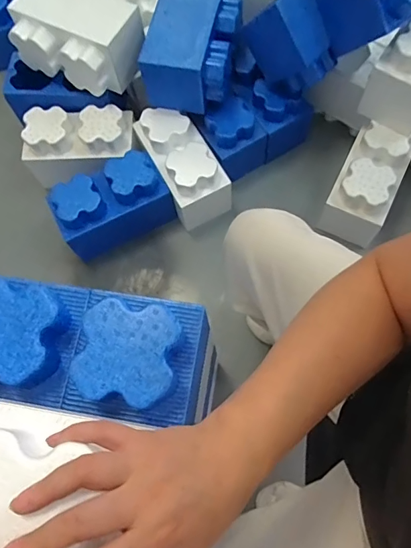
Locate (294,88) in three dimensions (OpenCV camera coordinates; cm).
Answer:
(23.0, -47.8, 108.7)

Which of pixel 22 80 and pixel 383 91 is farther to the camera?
pixel 22 80

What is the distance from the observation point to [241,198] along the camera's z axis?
1.292 metres

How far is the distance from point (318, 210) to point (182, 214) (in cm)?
43.4

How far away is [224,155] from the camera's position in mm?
1167

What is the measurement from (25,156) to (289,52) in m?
0.726

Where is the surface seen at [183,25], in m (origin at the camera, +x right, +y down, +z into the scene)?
(-0.051, -0.578, 0.990)

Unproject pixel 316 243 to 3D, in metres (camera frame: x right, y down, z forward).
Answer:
(0.169, -0.046, 0.633)

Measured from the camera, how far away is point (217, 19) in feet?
3.422

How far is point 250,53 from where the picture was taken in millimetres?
1077

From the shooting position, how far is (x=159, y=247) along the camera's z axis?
1.209m

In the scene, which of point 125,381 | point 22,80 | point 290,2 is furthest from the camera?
point 22,80

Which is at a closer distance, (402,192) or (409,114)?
(409,114)

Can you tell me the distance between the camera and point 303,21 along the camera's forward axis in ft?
3.120

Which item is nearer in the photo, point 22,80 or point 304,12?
point 304,12

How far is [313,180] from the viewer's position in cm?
127.8

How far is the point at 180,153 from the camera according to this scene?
1076 millimetres

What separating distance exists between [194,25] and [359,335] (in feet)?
3.046

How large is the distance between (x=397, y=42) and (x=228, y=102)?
0.412 metres

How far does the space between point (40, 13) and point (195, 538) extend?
3.853 ft

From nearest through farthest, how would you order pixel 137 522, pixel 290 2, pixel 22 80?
pixel 137 522 < pixel 290 2 < pixel 22 80

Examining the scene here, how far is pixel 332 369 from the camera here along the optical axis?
1.077ft

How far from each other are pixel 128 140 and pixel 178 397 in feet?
2.682
